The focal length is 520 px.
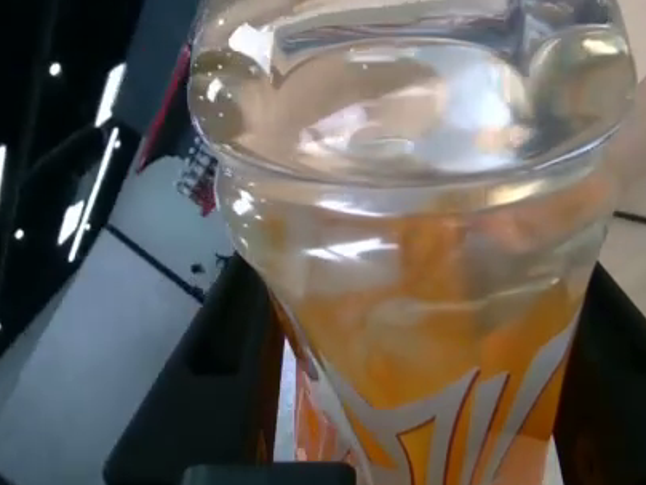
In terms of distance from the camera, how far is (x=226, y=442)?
0.071 m

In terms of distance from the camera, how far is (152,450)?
70 millimetres

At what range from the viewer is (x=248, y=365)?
8.3cm

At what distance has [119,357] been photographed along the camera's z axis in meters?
0.770

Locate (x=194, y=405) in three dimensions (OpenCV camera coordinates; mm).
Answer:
(-18, 23, 77)

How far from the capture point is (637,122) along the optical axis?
0.445 metres

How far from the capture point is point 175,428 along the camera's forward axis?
7.4 centimetres

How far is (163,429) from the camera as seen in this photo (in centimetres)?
7.3

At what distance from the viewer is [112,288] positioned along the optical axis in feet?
2.362

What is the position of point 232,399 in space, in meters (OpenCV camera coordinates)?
(-0.013, 0.023, 0.077)

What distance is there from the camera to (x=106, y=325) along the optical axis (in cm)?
75.0

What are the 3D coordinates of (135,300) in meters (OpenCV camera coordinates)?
(-0.250, 0.077, 0.721)
